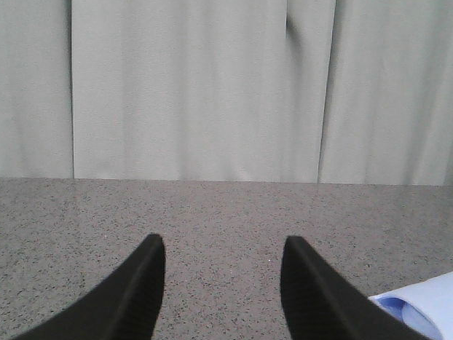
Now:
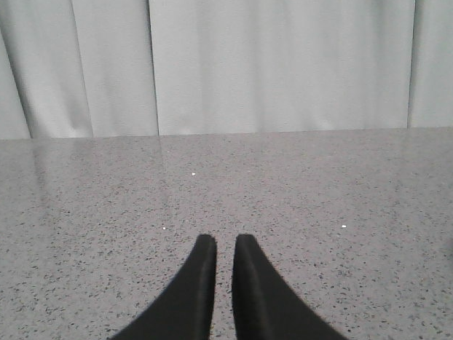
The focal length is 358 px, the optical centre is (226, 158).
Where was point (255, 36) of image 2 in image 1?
[181, 88]
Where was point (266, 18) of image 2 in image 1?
[193, 71]
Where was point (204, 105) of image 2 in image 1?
[125, 150]
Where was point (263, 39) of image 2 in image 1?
[189, 91]
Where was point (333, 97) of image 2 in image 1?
[253, 150]
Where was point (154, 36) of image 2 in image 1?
[75, 77]
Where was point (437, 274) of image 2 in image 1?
out of view
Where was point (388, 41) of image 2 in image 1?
[303, 105]
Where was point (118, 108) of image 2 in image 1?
[28, 148]
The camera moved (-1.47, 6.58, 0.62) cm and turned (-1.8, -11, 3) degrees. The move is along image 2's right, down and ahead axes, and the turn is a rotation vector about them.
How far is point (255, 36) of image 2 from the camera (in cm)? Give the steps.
Same point in image 1: (181, 88)
Lens distortion: small
Without the rotation = (181, 88) rotated by (1.8, 11, -3) degrees = (246, 77)
Shift in y = 77 - 36 = 41 px
Pixels from centre = 77 - 158 = -81 px
Depth = (focal length × move down - pixels from centre × move ahead) / shift = (358 × 6.58 - (-81) × 0.62) / 41 = (2355.64 - (-50.22)) / 41 = 2405.86 / 41 = 58.7 cm
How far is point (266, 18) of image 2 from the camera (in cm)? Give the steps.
Same point in image 1: (193, 71)
Lens distortion: small
Without the rotation = (193, 71) rotated by (1.8, 11, -3) degrees = (257, 59)
Shift in y = 59 - 18 = 41 px
Pixels from centre = 59 - 158 = -99 px
Depth = (focal length × move down - pixels from centre × move ahead) / shift = (358 × 6.58 - (-99) × 0.62) / 41 = (2355.64 - (-61.38)) / 41 = 2417.02 / 41 = 59.0 cm
